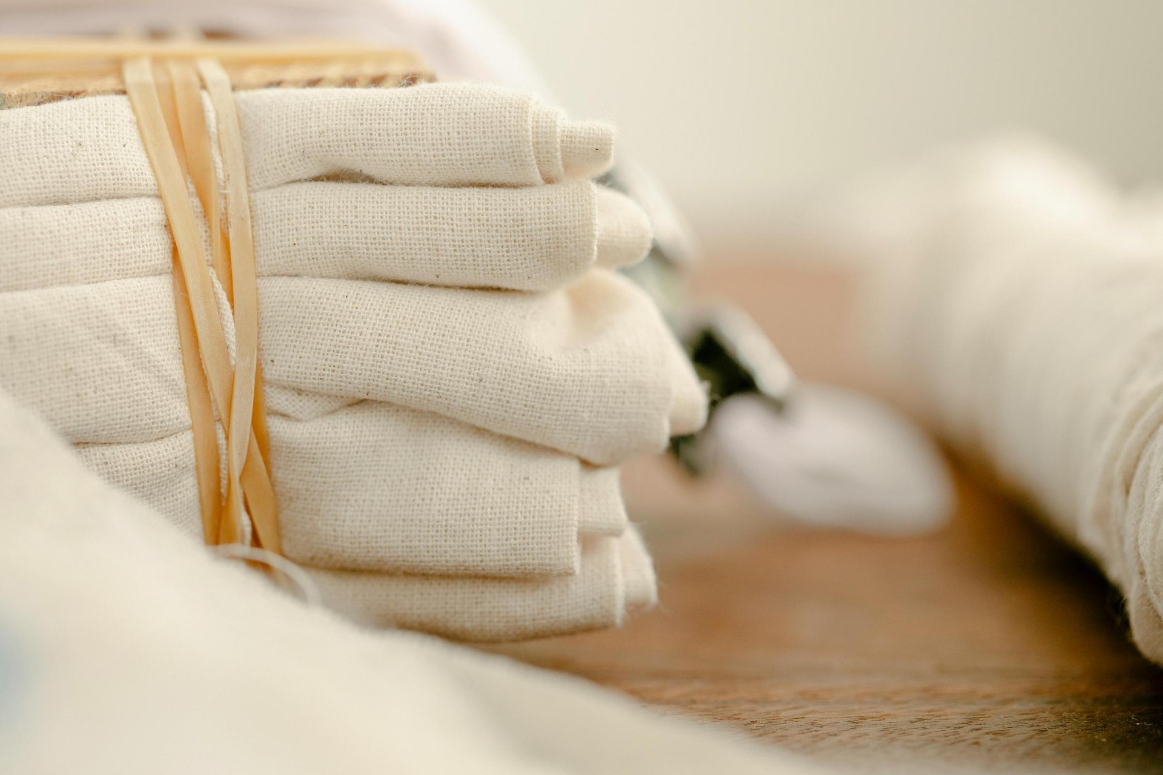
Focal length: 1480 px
Input: camera to the raffia ribbon @ <195, 287> distance pls
Output: about 24 centimetres
